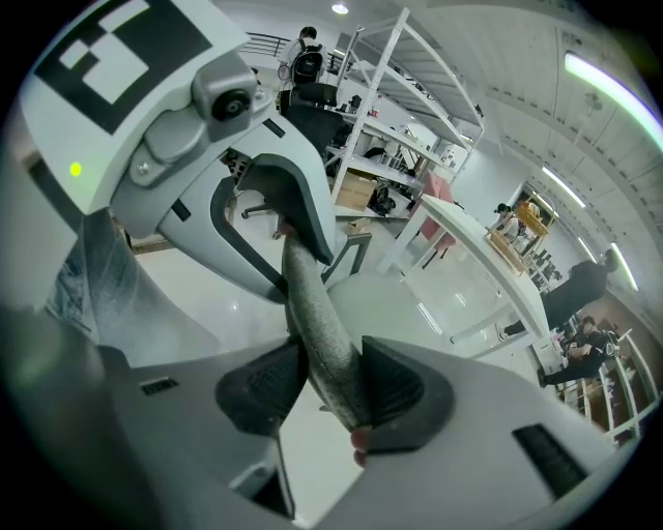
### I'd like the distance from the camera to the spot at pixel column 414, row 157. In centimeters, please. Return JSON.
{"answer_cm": 462.8}

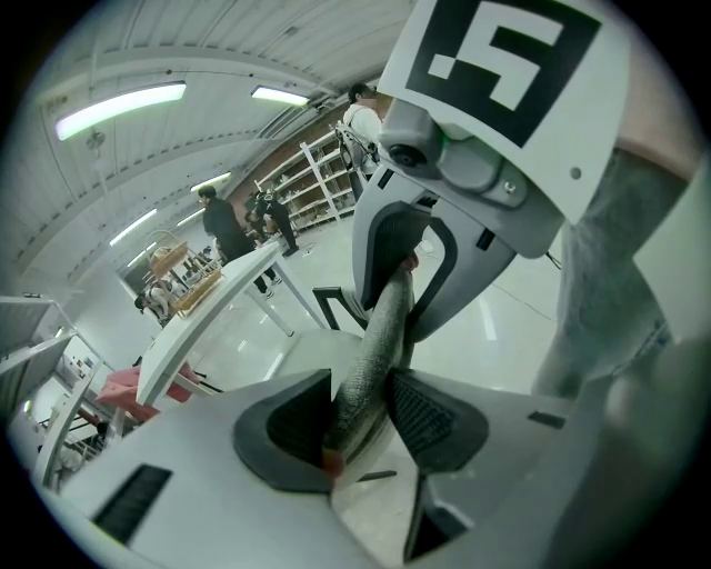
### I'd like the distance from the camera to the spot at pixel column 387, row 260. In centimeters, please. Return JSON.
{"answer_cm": 13.7}

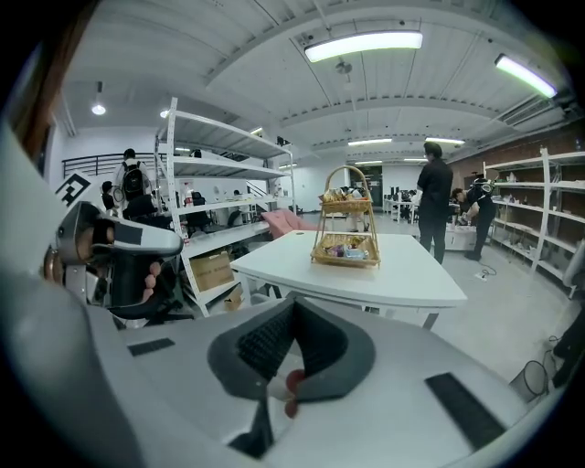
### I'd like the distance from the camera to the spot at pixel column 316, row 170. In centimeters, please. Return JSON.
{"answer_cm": 544.5}

